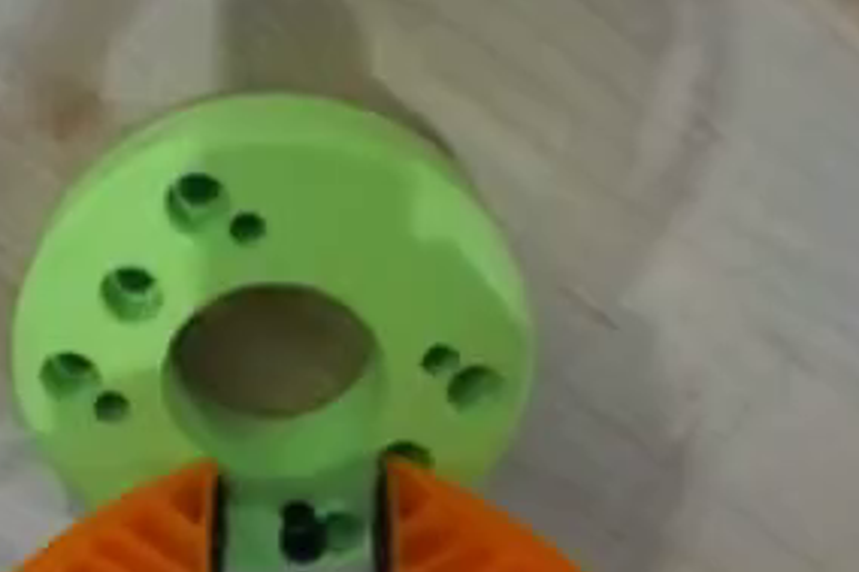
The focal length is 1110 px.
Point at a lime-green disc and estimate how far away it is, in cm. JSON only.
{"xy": [276, 201], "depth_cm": 17.0}
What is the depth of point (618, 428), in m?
0.220
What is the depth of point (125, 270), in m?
0.184
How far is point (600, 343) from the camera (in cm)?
20.9
